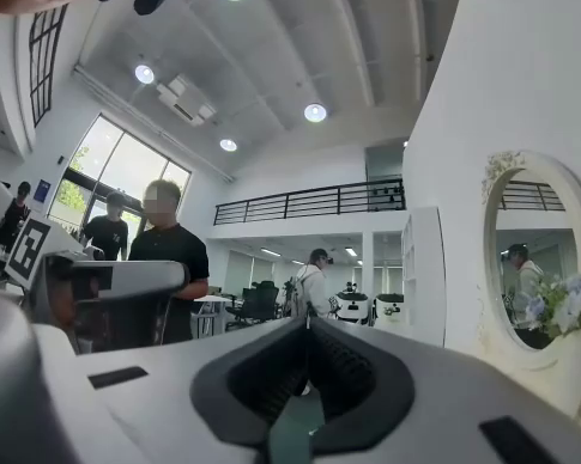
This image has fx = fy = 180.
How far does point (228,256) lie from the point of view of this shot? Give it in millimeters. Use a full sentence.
Along the camera's viewing axis, point (228,256) is 6613mm out.
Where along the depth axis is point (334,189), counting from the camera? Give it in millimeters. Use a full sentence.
The camera sees point (334,189) at a depth of 4285mm.
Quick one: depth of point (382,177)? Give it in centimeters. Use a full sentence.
The camera sees point (382,177) at a depth of 437.0cm.
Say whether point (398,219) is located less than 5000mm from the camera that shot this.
Yes
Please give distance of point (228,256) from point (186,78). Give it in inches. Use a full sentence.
distance from point (228,256) to point (186,78) is roughly 226.2in
